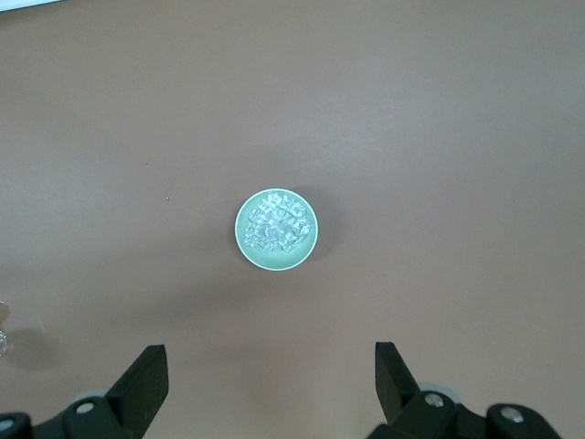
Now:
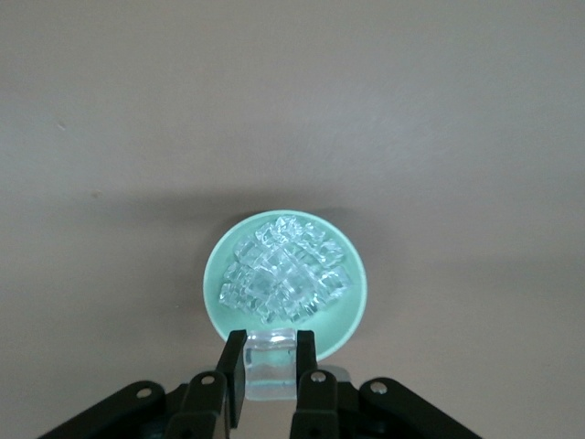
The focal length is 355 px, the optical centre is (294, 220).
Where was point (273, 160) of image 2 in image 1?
[262, 167]
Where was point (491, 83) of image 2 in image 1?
[369, 110]
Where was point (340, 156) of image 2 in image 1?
[297, 160]
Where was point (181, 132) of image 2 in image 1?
[211, 159]
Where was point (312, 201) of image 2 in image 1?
[286, 186]
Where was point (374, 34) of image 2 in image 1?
[304, 94]
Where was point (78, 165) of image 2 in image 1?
[158, 185]
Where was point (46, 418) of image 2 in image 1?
[155, 332]
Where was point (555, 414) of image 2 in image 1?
[441, 285]
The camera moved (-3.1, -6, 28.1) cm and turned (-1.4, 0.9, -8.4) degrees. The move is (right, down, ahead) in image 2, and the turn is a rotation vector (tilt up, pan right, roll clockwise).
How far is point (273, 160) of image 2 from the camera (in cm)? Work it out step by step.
Match in image 1: (262, 167)
Lens distortion: small
With the camera's turn undone = (262, 167) rotated by (1.4, -0.9, 8.4) degrees = (265, 154)
Parallax in x = 265 − 273 = -8 px, too small to triangulate
Depth by eye ≈ 32.6 cm
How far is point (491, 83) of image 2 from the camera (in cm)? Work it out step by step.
Match in image 1: (369, 110)
Lens distortion: small
With the camera's turn undone = (369, 110) rotated by (1.4, -0.9, 8.4) degrees = (380, 113)
Parallax in x = 380 − 491 = -111 px
Pixels from centre = 380 − 294 = 86 px
Depth = (focal length × move right − pixels from centre × move ahead) / parallax = (355 × (-3.1) − 86 × 28.1) / (-111) = (-1100.5 − 2416.6) / (-111) = -3517.1 / (-111) = 31.7 cm
